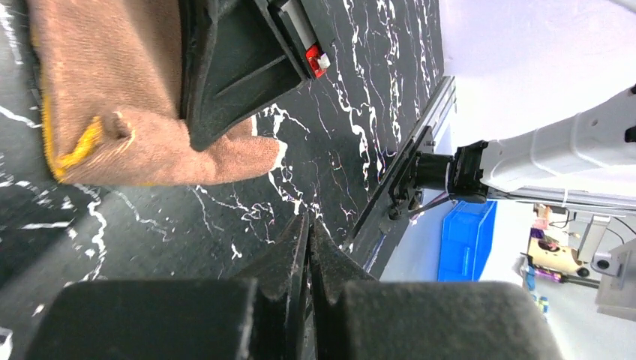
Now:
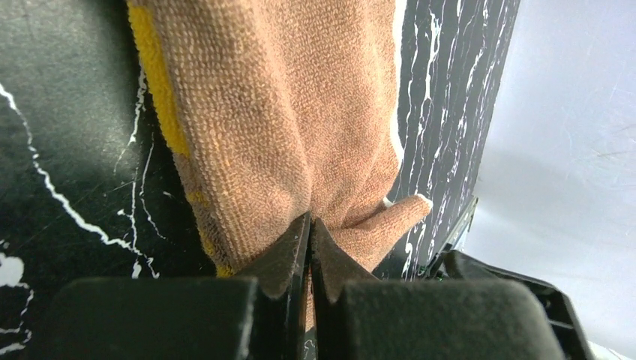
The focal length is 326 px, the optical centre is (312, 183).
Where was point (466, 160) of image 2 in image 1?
[413, 40]
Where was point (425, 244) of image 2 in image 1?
[385, 127]
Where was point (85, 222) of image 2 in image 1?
[13, 115]
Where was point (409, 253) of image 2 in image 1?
[360, 134]
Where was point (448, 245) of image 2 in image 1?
[428, 127]
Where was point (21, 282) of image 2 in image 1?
out of view
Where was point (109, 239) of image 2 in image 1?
[34, 126]
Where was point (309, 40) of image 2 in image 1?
out of view
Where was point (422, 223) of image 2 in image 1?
[367, 106]
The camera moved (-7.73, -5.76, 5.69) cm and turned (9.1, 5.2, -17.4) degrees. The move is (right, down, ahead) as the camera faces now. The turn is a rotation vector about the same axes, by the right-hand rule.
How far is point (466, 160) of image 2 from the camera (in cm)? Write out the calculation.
In image 1: (413, 40)
Lens distortion: small
Corrected for the turn = (413, 40) rotated by (-9.1, -5.2, 17.4) degrees = (405, 129)
Parallax in x = 405 − 466 = -61 px
Pixels from centre = 405 − 312 = 93 px
Depth = (focal length × move right − pixels from centre × move ahead) / parallax = (326 × (-7.73) − 93 × 5.69) / (-61) = (-2519.98 − 529.17) / (-61) = -3049.15 / (-61) = 50.0 cm
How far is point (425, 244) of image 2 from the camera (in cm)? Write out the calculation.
In image 1: (385, 127)
Lens distortion: small
Corrected for the turn = (385, 127) rotated by (-9.1, -5.2, 17.4) degrees = (360, 198)
Parallax in x = 360 − 425 = -65 px
Pixels from centre = 360 − 312 = 48 px
Depth = (focal length × move right − pixels from centre × move ahead) / parallax = (326 × (-7.73) − 48 × 5.69) / (-65) = (-2519.98 − 273.12) / (-65) = -2793.1 / (-65) = 43.0 cm
